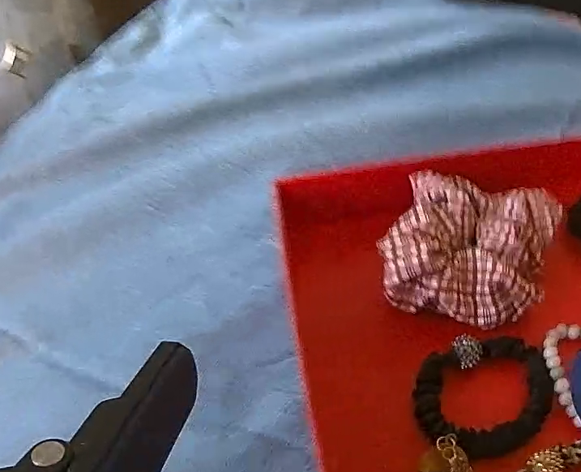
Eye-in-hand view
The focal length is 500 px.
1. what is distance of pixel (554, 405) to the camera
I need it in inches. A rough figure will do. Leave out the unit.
7
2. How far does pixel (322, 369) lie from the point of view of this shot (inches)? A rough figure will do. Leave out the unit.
8
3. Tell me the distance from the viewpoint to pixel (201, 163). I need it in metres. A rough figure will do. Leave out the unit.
0.31
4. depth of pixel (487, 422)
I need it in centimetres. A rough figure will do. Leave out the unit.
17
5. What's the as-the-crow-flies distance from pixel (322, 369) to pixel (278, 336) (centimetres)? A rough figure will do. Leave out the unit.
3
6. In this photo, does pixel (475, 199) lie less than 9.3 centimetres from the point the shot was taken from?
nope
